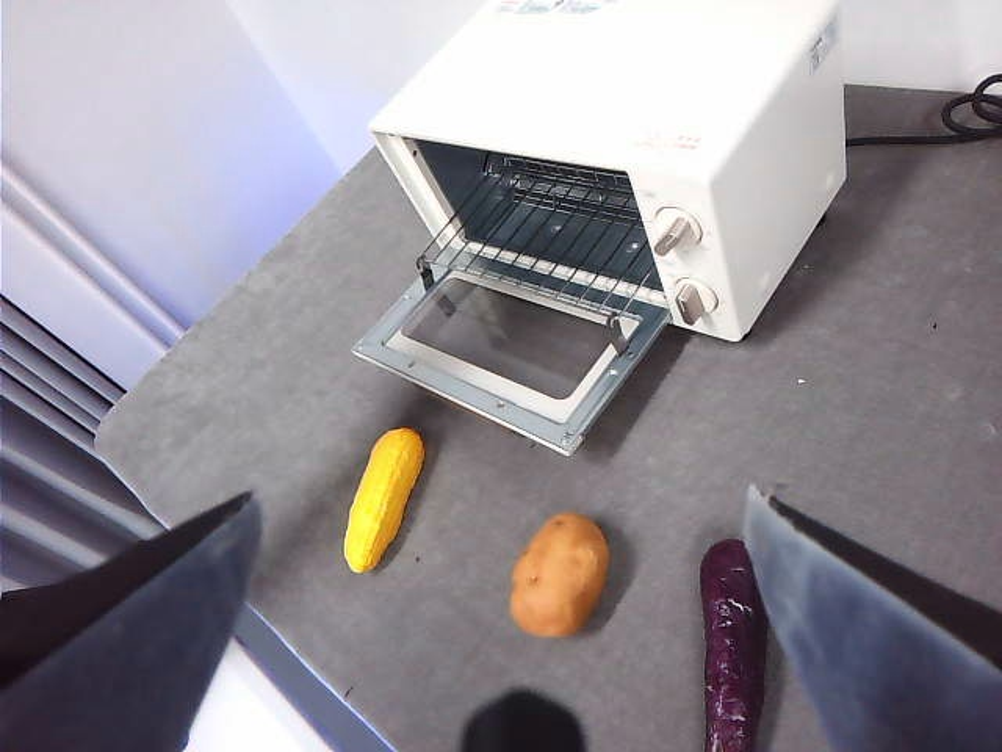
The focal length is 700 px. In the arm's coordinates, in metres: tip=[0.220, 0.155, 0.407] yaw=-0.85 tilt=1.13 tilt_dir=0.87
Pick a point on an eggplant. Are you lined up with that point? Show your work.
Eggplant: pixel (733, 641)
Going straight down, the gripper lands: below the image
Gap right in the image: about 0.036 m
Gap up in the image: about 0.102 m
Image right, in the arm's axes = (cos(yaw), sin(yaw)) = (cos(-0.85), sin(-0.85)) = (0.660, -0.751)
Image up, in the arm's axes = (-sin(yaw), cos(yaw)) = (0.751, 0.660)
Move = gap right * image right + gap up * image up = 0.036 * (0.660, -0.751) + 0.102 * (0.751, 0.660) = (0.100, 0.040) m
New position = tip + move = (0.220, 0.155) + (0.100, 0.040) = (0.320, 0.195) m
Distance to move = sqrt(0.100^2 + 0.040^2) = 0.108 m
Lined up (within 0.02 m)? 0.108 >= 0.02, so no
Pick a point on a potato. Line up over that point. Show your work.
Potato: pixel (559, 574)
Going straight down, the gripper lands: below the image
Gap right in the image: about -0.070 m
Gap up in the image: about 0.155 m
Image right, in the arm's axes = (cos(yaw), sin(yaw)) = (cos(-0.85), sin(-0.85)) = (0.660, -0.751)
Image up, in the arm's axes = (-sin(yaw), cos(yaw)) = (0.751, 0.660)
Move = gap right * image right + gap up * image up = -0.070 * (0.660, -0.751) + 0.155 * (0.751, 0.660) = (0.070, 0.155) m
New position = tip + move = (0.220, 0.155) + (0.070, 0.155) = (0.290, 0.310) m
Distance to move = sqrt(0.070^2 + 0.155^2) = 0.170 m
Lined up before the move (within 0.02 m)? 0.170 >= 0.02, so no
